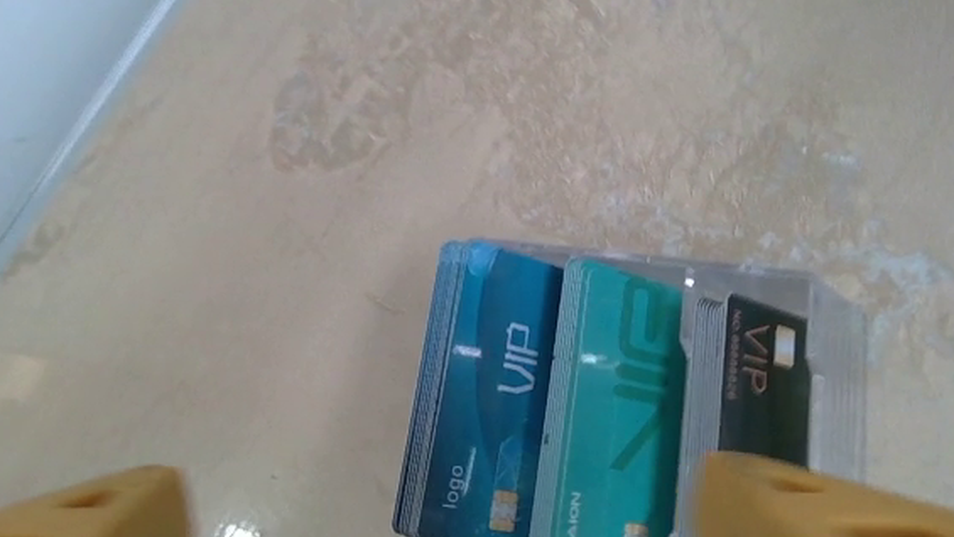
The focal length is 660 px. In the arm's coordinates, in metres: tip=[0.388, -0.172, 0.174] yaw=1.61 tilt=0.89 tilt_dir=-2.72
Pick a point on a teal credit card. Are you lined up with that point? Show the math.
Teal credit card: pixel (613, 499)
Going straight down, the gripper lands at: (584, 488)
Error right in the picture ≈ 0.006 m
Error up in the picture ≈ -0.002 m
Picture right, in the arm's axes = (cos(yaw), sin(yaw)) = (cos(1.61), sin(1.61)) = (-0.039, 0.999)
Picture up, in the arm's axes = (-sin(yaw), cos(yaw)) = (-0.999, -0.039)
Move = error right × picture right + error up × picture up = 0.006 × (-0.039, 0.999) + (-0.002) × (-0.999, -0.039) = (0.002, 0.006) m
New position = tip + move = (0.388, -0.172) + (0.002, 0.006) = (0.390, -0.166) m
Distance to move = √(0.002² + 0.006²) = 0.006 m
Lined up (within 0.02 m)? 0.006 < 0.02, so yes
